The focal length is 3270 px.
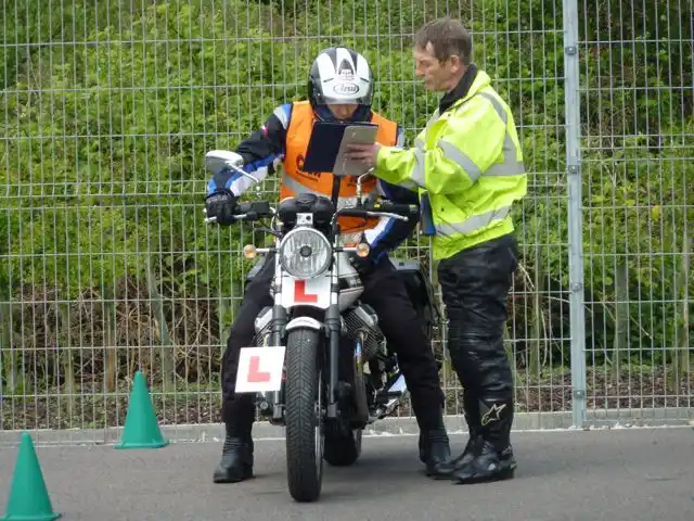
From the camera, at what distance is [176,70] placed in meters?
19.0

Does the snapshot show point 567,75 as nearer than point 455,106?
No

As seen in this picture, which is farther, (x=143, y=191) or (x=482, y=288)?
(x=143, y=191)

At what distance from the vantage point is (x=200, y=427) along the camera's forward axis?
19.2m

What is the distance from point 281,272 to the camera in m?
14.1

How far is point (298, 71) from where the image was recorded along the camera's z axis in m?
19.1

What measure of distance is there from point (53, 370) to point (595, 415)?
10.7 ft

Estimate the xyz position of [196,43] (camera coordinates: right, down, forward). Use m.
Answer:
(-0.87, -1.26, 18.96)

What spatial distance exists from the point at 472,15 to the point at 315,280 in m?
5.39

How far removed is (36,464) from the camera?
13.7m

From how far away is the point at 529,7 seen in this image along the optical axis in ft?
61.9

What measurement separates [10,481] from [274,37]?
12.6 ft

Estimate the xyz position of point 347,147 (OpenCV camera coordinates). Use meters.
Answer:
(0.00, -0.50, 14.39)

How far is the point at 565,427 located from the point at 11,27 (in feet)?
13.7

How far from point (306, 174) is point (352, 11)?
11.3 ft

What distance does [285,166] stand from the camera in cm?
1576

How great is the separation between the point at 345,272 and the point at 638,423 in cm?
494

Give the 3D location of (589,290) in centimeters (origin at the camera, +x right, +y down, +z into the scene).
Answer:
(143, 18, 1927)

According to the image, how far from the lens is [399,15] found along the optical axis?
62.3ft

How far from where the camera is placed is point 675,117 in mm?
18852
